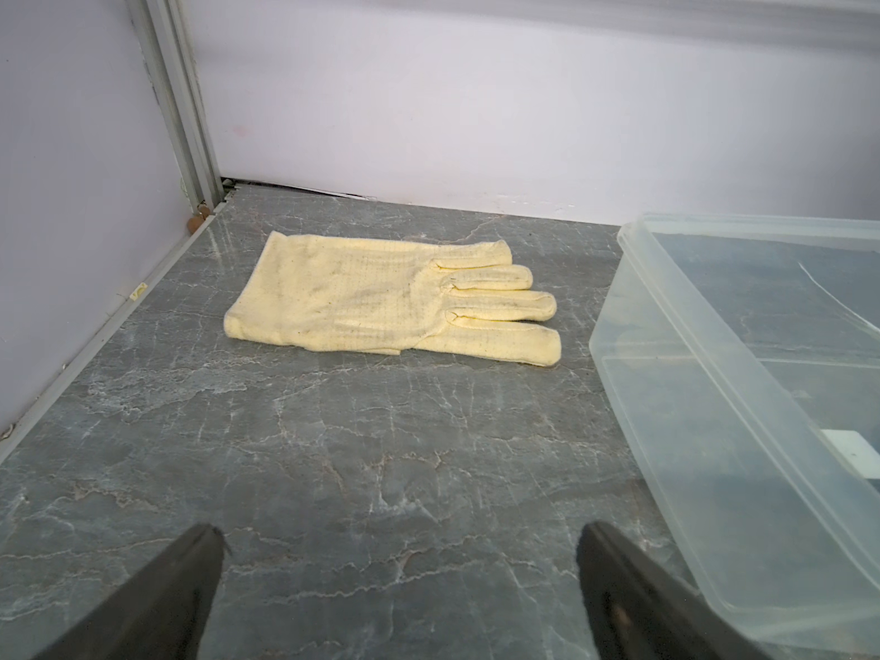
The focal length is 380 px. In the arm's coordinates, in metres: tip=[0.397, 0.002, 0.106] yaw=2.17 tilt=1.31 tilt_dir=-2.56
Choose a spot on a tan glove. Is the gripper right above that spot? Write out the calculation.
Tan glove: at (334, 294)
Going straight down, the gripper lands at: (380, 639)
Gap right in the image ≈ -0.040 m
Gap up in the image ≈ 0.208 m
Image right, in the arm's axes = (cos(yaw), sin(yaw)) = (cos(2.17), sin(2.17)) = (-0.564, 0.826)
Image up, in the arm's axes = (-sin(yaw), cos(yaw)) = (-0.826, -0.564)
Move = gap right × image right + gap up × image up = -0.040 × (-0.564, 0.826) + 0.208 × (-0.826, -0.564) = (-0.149, -0.150) m
Goal = tip + move = (0.397, 0.002) + (-0.149, -0.150) = (0.248, -0.148) m
Distance to move = √((-0.149)² + (-0.150)²) = 0.211 m
Lined up (within 0.02 m)? 0.211 ≥ 0.02, so no
